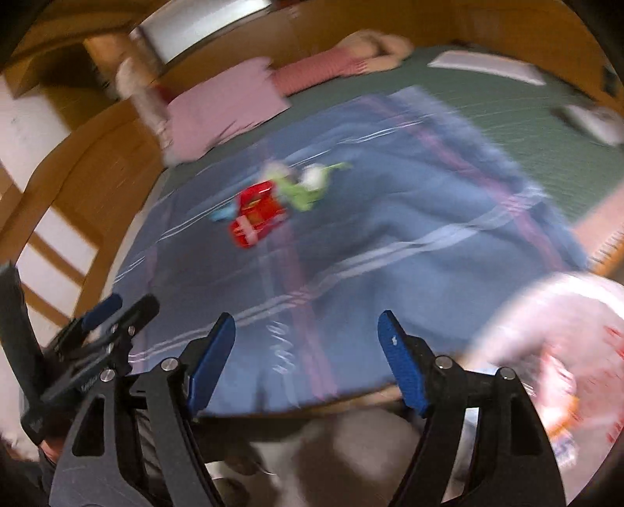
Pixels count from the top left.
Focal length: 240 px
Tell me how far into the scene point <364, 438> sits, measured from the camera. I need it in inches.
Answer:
6.7
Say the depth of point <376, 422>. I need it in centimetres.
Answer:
17.9
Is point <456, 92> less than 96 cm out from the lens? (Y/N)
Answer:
Y.
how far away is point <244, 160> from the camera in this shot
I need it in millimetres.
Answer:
620
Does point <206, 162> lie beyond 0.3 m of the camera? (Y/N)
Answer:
Y.
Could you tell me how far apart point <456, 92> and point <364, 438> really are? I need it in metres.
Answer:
0.803
